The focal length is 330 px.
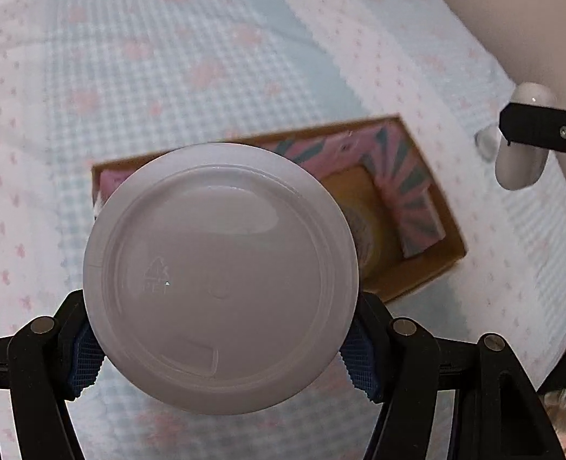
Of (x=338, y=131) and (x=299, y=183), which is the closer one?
(x=299, y=183)

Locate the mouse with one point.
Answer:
(519, 163)

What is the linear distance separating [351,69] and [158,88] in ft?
0.975

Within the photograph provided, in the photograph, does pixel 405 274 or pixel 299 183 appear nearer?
pixel 299 183

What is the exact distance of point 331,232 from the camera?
0.090m

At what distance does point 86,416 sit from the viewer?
255 millimetres

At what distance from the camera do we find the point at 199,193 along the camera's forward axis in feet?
0.286

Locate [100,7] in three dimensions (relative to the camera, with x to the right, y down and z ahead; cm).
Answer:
(-29.9, -37.4, 41.2)

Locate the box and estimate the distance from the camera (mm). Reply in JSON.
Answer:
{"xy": [420, 283], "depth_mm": 278}

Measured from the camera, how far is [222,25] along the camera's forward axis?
0.456 metres

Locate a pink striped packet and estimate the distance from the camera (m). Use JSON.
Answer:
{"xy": [409, 190], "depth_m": 0.363}

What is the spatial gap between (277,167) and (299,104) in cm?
37.6

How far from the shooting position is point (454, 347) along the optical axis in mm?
82

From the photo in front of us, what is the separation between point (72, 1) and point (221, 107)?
1.229 ft

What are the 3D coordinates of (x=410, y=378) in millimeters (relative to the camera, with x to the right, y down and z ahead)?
(31, 35, 68)

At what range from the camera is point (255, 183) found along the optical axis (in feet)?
0.293

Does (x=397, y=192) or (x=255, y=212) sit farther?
(x=397, y=192)

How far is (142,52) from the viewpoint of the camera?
1.321 ft

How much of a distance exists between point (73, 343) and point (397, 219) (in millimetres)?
374

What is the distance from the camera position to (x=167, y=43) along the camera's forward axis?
0.419 meters

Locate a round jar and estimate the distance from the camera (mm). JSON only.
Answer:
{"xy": [221, 277], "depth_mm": 85}
